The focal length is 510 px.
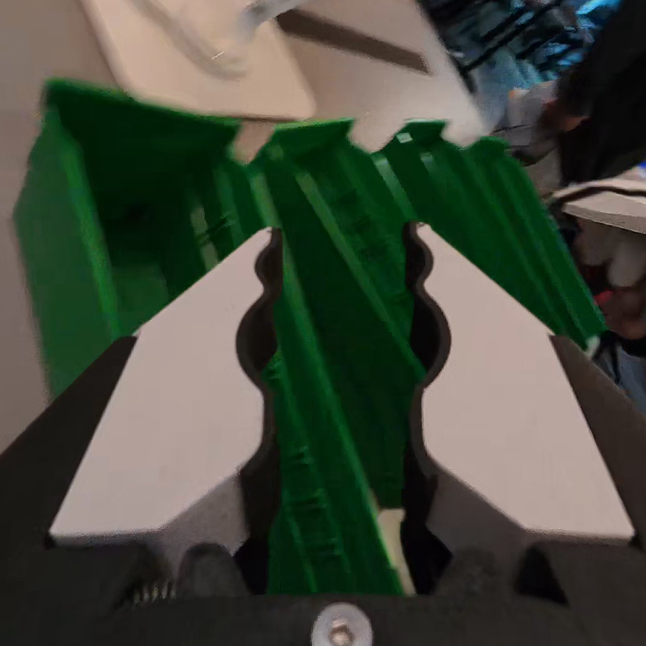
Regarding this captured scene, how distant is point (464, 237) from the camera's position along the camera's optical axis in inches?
18.30

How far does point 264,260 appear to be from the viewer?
0.12 m

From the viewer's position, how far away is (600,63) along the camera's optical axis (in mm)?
1202

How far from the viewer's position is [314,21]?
62.8cm

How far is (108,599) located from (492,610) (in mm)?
41

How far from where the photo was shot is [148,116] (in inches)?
10.07

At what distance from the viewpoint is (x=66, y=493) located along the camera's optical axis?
0.230 ft

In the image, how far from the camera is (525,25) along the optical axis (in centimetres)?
381.1

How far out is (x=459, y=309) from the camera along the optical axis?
98 millimetres

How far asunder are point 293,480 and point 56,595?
224mm

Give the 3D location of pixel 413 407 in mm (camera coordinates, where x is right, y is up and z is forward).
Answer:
(14, -13, 80)

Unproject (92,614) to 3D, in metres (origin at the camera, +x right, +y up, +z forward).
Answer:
(-0.024, -0.030, 0.058)

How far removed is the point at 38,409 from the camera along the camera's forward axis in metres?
0.27

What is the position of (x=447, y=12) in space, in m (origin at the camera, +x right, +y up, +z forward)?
(1.039, 2.568, 3.962)
